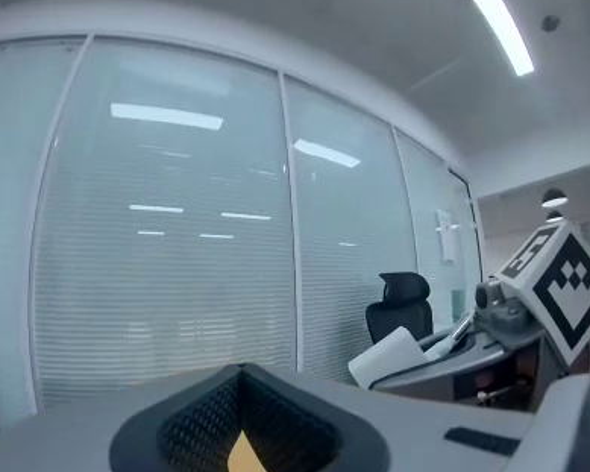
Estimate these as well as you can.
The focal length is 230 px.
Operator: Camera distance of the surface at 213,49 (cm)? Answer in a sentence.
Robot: In camera coordinates, the surface at 213,49 has a depth of 100.6 centimetres.
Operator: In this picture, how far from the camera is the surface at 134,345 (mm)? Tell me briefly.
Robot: The surface at 134,345 is at a depth of 600 millimetres.
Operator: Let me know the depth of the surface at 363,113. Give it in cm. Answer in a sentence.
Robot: In this image, the depth of the surface at 363,113 is roughly 163.0 centimetres.
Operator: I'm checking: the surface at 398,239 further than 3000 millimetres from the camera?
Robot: No.
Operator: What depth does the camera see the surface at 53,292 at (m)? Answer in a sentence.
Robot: Looking through the camera, the surface at 53,292 is about 0.476 metres away.
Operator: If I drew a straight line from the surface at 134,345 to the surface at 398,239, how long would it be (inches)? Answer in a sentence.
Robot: The vector from the surface at 134,345 to the surface at 398,239 has a length of 61.3 inches.
